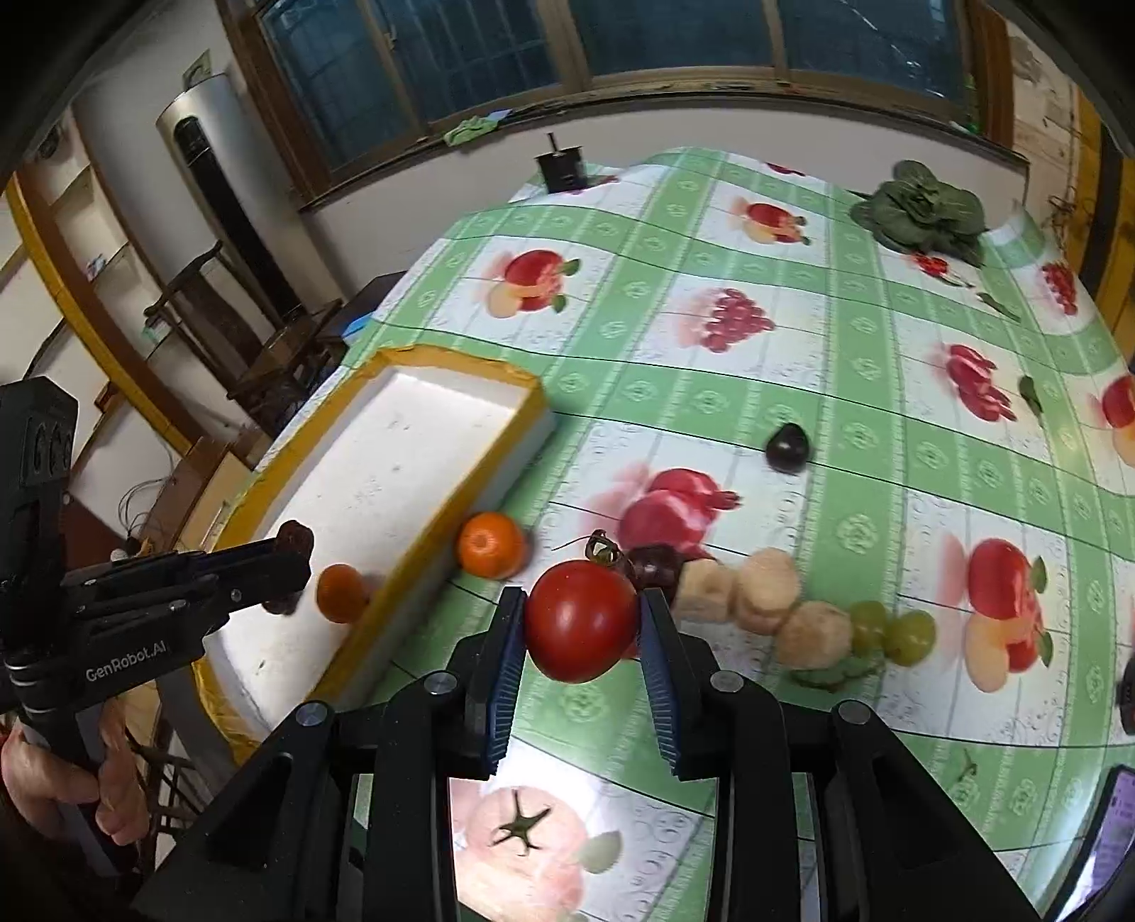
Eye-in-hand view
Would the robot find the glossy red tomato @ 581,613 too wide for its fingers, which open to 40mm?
No
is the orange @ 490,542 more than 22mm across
Yes
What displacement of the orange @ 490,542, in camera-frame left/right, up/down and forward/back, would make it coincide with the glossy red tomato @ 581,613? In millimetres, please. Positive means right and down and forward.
(+45, +3, -113)
